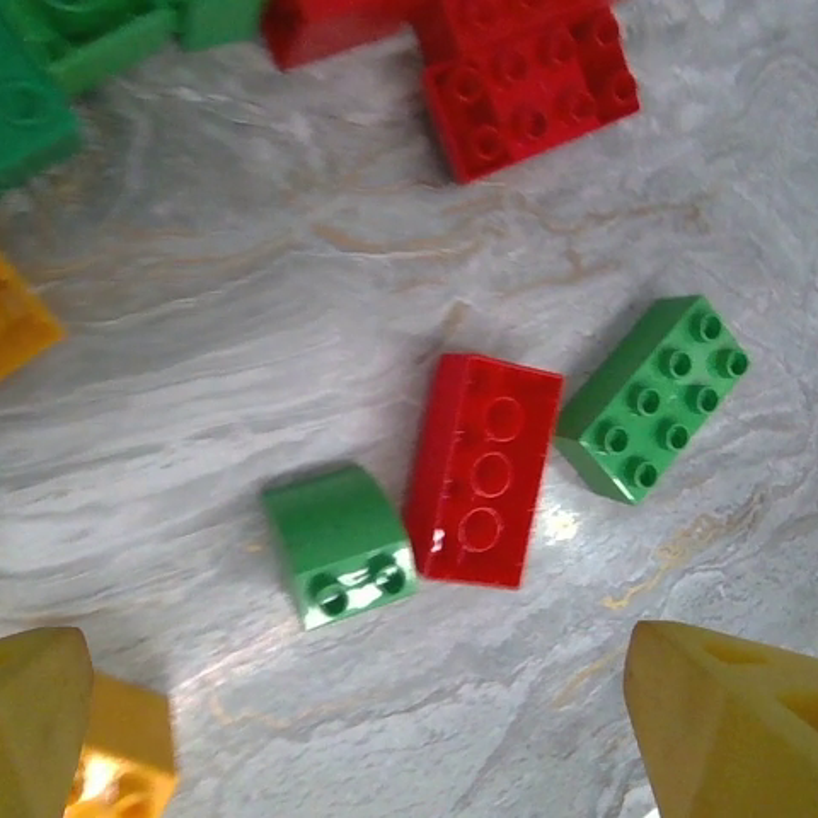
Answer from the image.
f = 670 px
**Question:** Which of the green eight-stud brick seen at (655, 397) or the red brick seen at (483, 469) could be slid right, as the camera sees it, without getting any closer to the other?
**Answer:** the green eight-stud brick

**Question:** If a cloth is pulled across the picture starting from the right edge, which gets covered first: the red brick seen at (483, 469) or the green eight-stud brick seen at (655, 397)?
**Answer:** the green eight-stud brick

